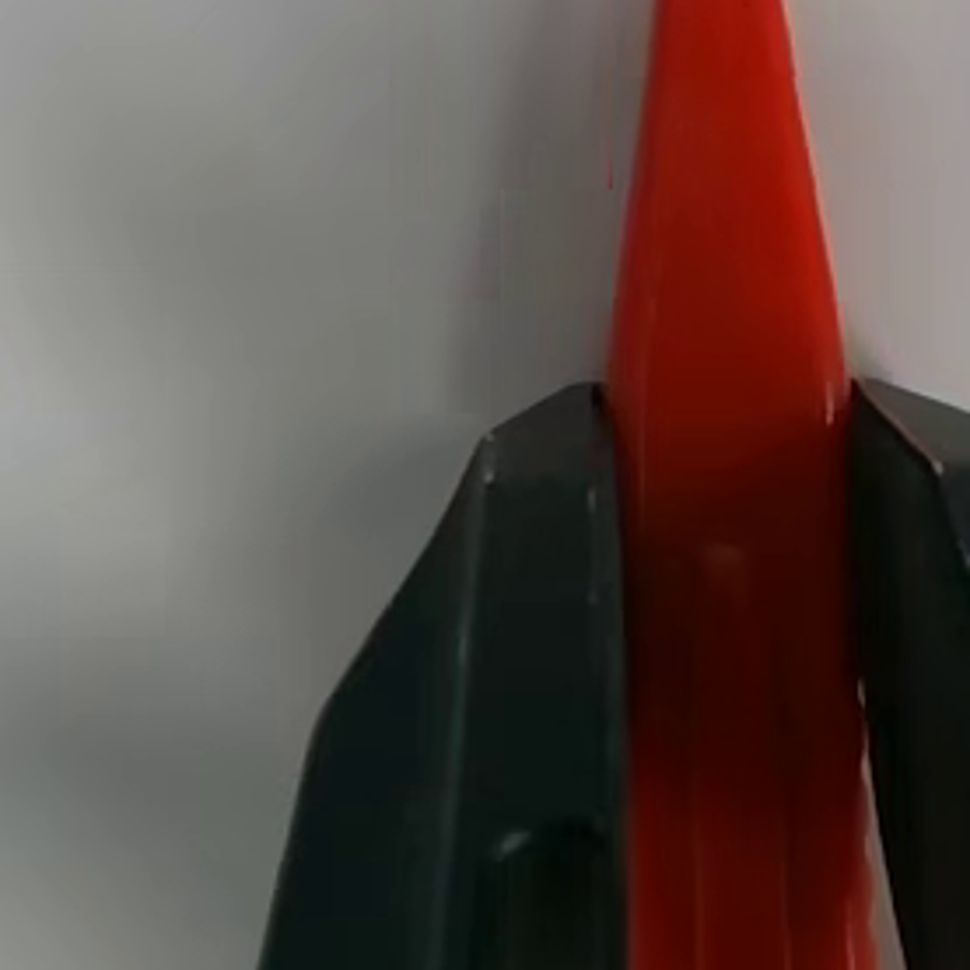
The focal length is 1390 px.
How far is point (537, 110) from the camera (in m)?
0.107
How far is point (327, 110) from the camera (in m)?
0.108
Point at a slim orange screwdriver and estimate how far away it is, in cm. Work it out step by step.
Position in the image: (730, 393)
Endpoints: (603, 394), (845, 388)
Span in the image = √((845 - 603)² + (394 - 388)²) = 242 px
True span ≈ 1.6 cm
Distance from the camera = focal length · true span / span in the image = 1390 · 1.6 / 242 = 9.2 cm
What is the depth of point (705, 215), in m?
0.090
